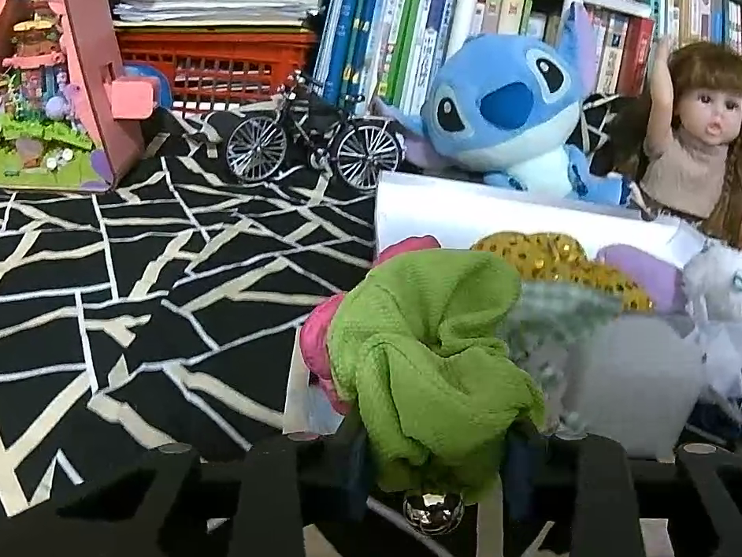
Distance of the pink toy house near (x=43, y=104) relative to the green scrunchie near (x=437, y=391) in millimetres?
474
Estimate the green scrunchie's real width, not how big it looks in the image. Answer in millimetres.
42
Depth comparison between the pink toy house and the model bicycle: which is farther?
model bicycle
